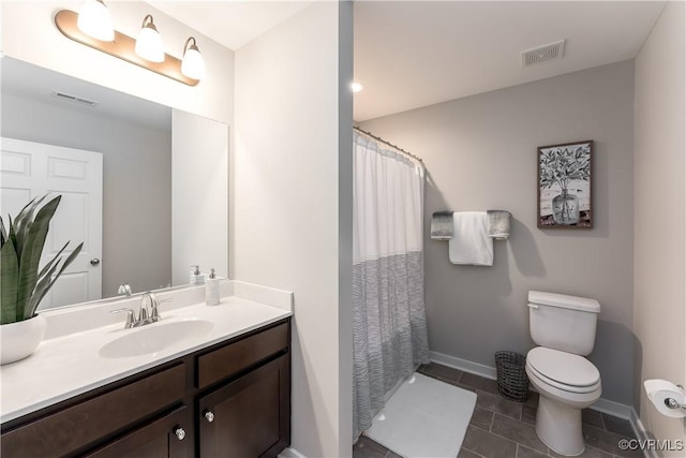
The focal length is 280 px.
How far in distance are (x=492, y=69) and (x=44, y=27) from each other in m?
2.49

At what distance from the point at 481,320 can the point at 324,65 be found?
2.29 metres

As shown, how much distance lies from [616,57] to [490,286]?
1806mm

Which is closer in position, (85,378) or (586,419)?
(85,378)

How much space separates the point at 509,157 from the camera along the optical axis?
2279 mm

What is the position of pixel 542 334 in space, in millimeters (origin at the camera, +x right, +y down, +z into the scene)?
(1415, 744, 1979)

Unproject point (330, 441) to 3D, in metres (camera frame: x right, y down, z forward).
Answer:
(-0.06, 1.04, 1.37)

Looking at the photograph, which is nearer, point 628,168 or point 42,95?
point 42,95

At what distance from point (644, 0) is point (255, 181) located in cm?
222

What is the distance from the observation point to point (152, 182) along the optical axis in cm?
146

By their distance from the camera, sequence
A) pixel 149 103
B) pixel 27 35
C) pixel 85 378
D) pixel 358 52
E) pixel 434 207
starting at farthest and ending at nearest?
pixel 434 207, pixel 358 52, pixel 149 103, pixel 27 35, pixel 85 378

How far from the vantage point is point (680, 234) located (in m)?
1.27

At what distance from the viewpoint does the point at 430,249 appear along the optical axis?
266 centimetres

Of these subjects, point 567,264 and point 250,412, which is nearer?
point 250,412

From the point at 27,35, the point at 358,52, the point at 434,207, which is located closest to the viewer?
the point at 27,35

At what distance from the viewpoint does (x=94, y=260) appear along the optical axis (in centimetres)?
127

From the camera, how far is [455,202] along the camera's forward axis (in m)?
2.53

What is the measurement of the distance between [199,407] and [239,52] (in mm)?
1945

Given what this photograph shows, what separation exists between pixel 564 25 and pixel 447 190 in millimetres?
1298

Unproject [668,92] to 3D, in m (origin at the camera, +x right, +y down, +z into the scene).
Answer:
(1.62, -0.68, 1.40)

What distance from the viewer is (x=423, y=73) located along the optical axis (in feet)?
6.86

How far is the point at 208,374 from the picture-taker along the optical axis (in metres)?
1.13

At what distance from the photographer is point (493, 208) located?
2354 mm
